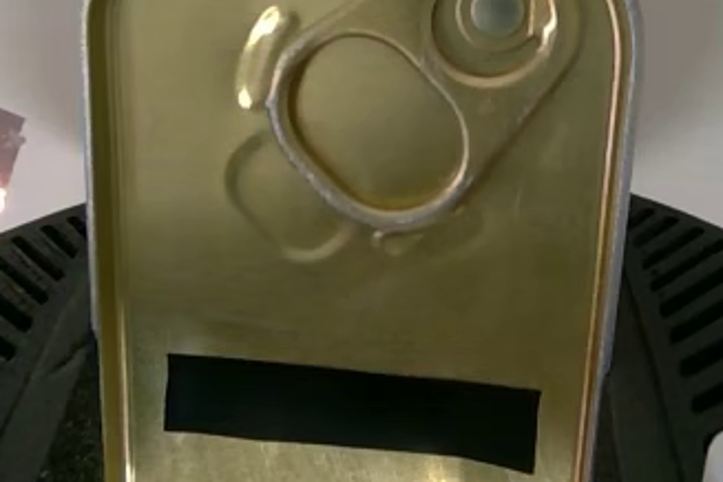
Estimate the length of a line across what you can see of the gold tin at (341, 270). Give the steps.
Real size ≈ 5.7 cm
Edge pixels: (93, 270), (620, 270)
Size in pixels = 620 - 93 = 527 px
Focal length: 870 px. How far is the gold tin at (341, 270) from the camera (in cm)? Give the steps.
Distance from the camera = focal length * real size / size in pixels = 870 * 5.7 / 527 = 9.4 cm
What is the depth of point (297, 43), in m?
0.091
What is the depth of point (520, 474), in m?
0.096
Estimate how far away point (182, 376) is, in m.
0.097
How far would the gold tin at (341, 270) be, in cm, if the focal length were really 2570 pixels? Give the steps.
Distance from the camera = focal length * real size / size in pixels = 2570 * 5.7 / 527 = 27.8 cm
